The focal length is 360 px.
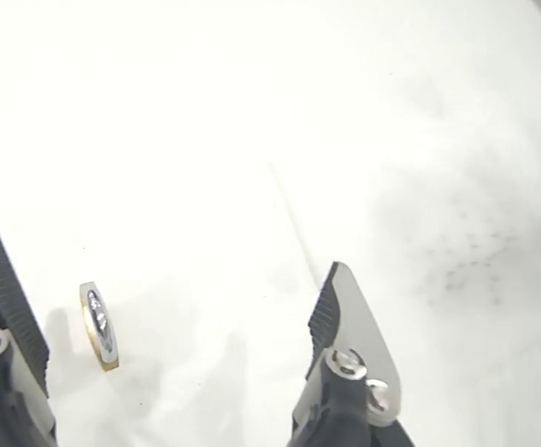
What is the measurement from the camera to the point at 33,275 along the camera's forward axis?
0.576 ft

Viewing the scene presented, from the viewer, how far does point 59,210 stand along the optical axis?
196 millimetres

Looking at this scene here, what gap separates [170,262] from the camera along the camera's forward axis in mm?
216

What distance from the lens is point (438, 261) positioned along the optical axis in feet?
1.029

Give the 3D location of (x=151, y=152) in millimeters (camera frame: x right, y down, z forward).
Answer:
(-80, -49, 237)

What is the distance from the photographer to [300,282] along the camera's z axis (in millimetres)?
253

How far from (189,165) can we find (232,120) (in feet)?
0.177

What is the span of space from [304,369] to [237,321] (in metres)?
0.053

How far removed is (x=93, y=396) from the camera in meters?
0.169

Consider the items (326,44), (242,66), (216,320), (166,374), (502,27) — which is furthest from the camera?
(502,27)

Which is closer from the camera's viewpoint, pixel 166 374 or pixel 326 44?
pixel 166 374

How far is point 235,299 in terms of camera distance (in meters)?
0.227

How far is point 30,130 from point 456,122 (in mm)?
375

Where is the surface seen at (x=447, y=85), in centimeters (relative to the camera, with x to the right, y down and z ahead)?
(17.1, -13.4, 40.8)

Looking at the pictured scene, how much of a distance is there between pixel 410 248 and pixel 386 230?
2.4 cm

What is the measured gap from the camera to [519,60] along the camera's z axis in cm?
49.5

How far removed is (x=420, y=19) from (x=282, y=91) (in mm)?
222

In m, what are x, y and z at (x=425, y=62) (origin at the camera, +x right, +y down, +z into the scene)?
(0.150, -0.159, 0.408)

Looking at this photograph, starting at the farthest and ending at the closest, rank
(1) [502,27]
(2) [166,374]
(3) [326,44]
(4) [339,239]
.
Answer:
(1) [502,27] → (3) [326,44] → (4) [339,239] → (2) [166,374]

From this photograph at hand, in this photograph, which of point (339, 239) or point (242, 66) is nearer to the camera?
point (339, 239)

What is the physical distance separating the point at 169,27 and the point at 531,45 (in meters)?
0.474

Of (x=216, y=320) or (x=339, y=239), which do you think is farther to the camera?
(x=339, y=239)

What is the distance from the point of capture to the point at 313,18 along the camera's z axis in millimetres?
361
